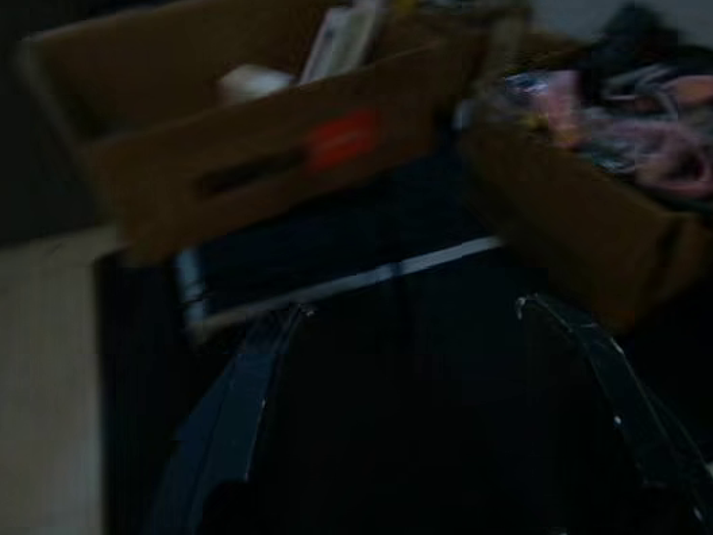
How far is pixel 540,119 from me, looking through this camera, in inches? 36.5 in
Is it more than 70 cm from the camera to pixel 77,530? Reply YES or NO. YES
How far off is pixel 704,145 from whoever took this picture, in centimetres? 85.1 cm
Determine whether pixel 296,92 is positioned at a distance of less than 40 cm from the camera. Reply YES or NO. NO
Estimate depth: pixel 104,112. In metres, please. 0.792 m
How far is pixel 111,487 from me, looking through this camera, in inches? 34.0 in
